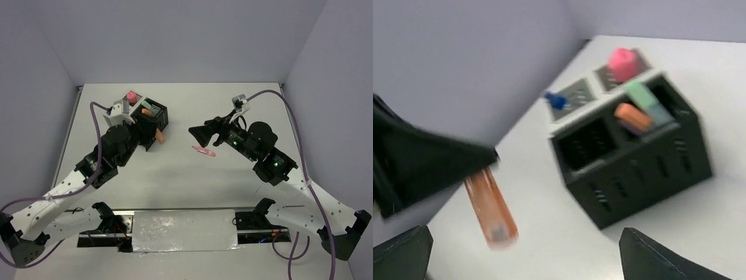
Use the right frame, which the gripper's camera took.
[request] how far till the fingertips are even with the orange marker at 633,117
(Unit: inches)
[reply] 11.9 in.
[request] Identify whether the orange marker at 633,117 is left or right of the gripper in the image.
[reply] Right!
